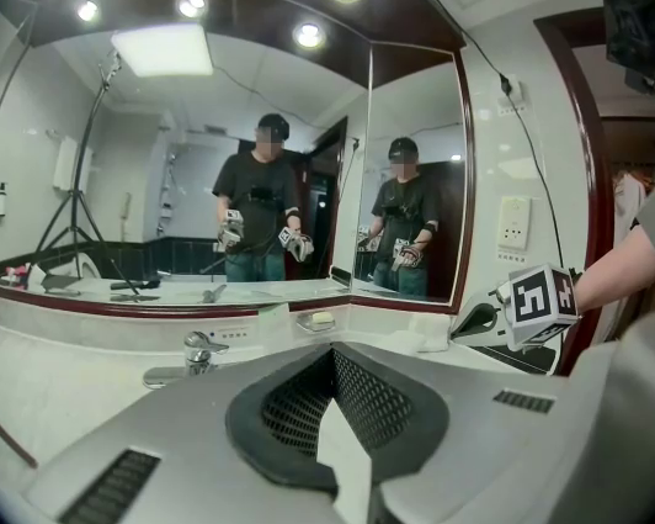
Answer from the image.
<question>what depth is the spot at (353, 202) at
Answer in metres. Roughly is fine. Just the number.</question>
<answer>1.07</answer>
<question>Of the spot at (346, 78) and the spot at (303, 406), which has the smaller depth?</question>
<answer>spot at (303, 406)</answer>
<question>What depth does the camera see the spot at (271, 253) at? Answer in metres. Roughly is fine. Just the number.</question>
<answer>1.10</answer>
<question>what is distance of the spot at (484, 231) to the camera
Answer in metres. Roughly is fine. Just the number.</question>
<answer>0.48</answer>
